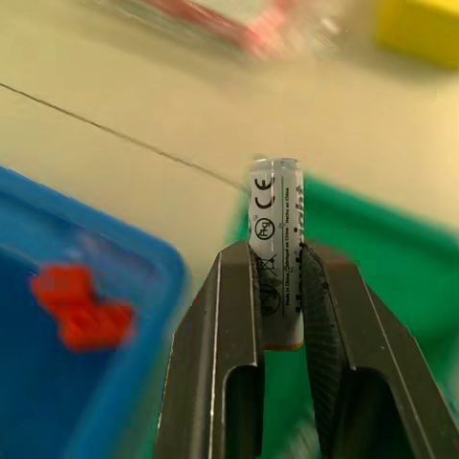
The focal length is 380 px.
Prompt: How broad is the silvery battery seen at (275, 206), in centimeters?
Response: 1.0

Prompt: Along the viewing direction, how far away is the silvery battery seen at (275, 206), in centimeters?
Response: 8.9

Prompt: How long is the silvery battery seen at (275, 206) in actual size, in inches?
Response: 1.7

